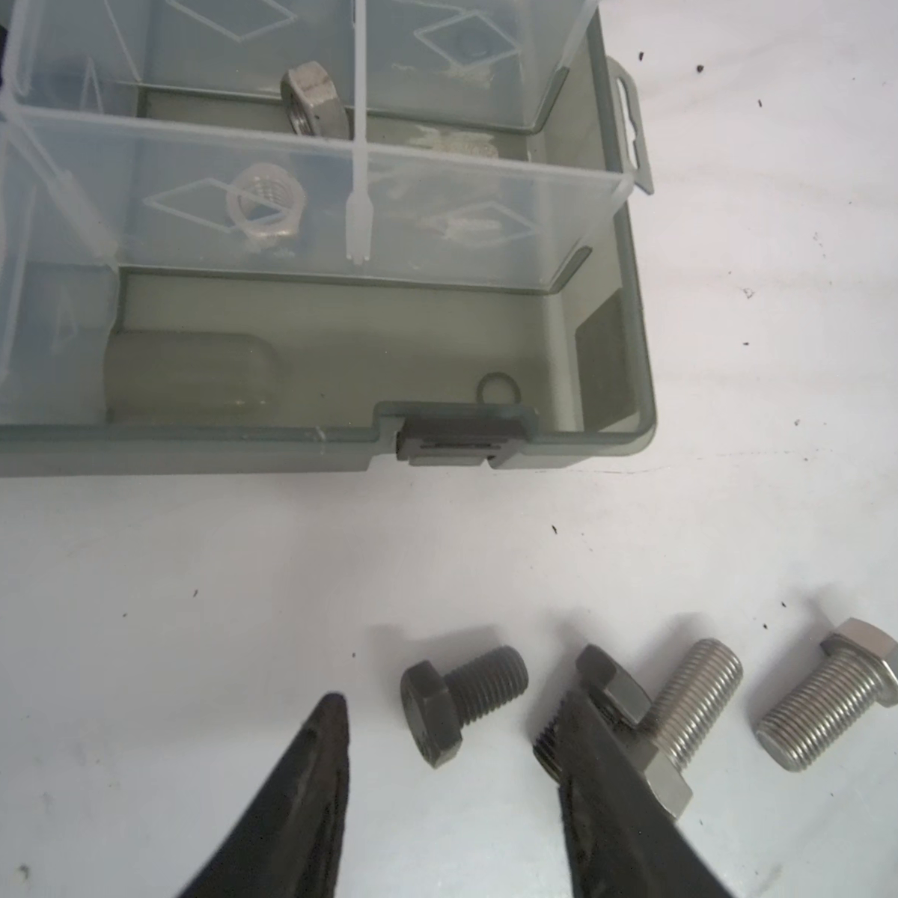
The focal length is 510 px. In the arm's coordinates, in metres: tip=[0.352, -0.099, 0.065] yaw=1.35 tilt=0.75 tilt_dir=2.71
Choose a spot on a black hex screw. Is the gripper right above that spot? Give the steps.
Black hex screw: pixel (445, 700)
Where the gripper would land: (422, 687)
Error right in the picture ≈ 0.006 m
Error up in the picture ≈ -0.003 m
Picture right, in the arm's axes = (cos(yaw), sin(yaw)) = (cos(1.35), sin(1.35)) = (0.219, 0.976)
Picture up, in the arm's axes = (-sin(yaw), cos(yaw)) = (-0.976, 0.219)
Move = error right * picture right + error up * picture up = 0.006 * (0.219, 0.976) + (-0.003) * (-0.976, 0.219) = (0.004, 0.005) m
Target = tip + move = (0.352, -0.099) + (0.004, 0.005) = (0.356, -0.094) m
Length of the move = sqrt(0.004^2 + 0.005^2) = 0.006 m
Lined up (within 0.02 m)? 0.006 < 0.02, so yes
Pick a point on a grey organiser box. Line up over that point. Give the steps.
Grey organiser box: pixel (266, 369)
Where the gripper would land: (422, 687)
Error right in the picture ≈ -0.048 m
Error up in the picture ≈ 0.087 m
Picture right, in the arm's axes = (cos(yaw), sin(yaw)) = (cos(1.35), sin(1.35)) = (0.219, 0.976)
Picture up, in the arm's axes = (-sin(yaw), cos(yaw)) = (-0.976, 0.219)
Move = error right * picture right + error up * picture up = -0.048 * (0.219, 0.976) + 0.087 * (-0.976, 0.219) = (-0.095, -0.028) m
Target = tip + move = (0.352, -0.099) + (-0.095, -0.028) = (0.257, -0.127) m
Length of the move = sqrt((-0.095)^2 + (-0.028)^2) = 0.099 m
Lined up to begin with (within 0.02 m)? 0.099 >= 0.02, so no
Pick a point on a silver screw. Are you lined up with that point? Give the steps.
Silver screw: pixel (869, 675)
Where the gripper would land: (422, 687)
Error right in the picture ≈ 0.142 m
Error up in the picture ≈ -0.003 m
Picture right, in the arm's axes = (cos(yaw), sin(yaw)) = (cos(1.35), sin(1.35)) = (0.219, 0.976)
Picture up, in the arm's axes = (-sin(yaw), cos(yaw)) = (-0.976, 0.219)
Move = error right * picture right + error up * picture up = 0.142 * (0.219, 0.976) + (-0.003) * (-0.976, 0.219) = (0.034, 0.138) m
Target = tip + move = (0.352, -0.099) + (0.034, 0.138) = (0.386, 0.039) m
Length of the move = sqrt(0.034^2 + 0.138^2) = 0.142 m
Lined up (within 0.02 m)? 0.142 >= 0.02, so no
